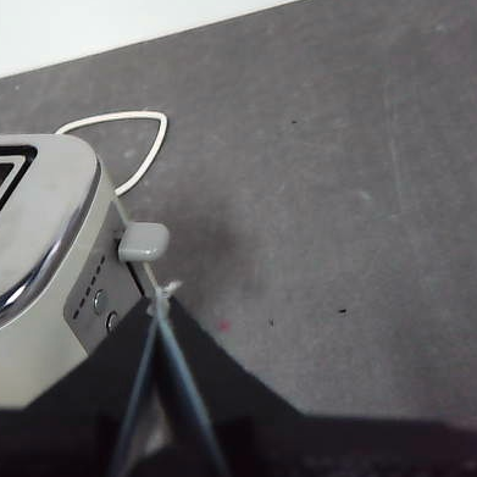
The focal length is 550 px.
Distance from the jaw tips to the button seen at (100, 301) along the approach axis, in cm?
15.5cm

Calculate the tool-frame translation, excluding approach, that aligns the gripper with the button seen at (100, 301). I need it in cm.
left 3.7cm, then down 9.5cm

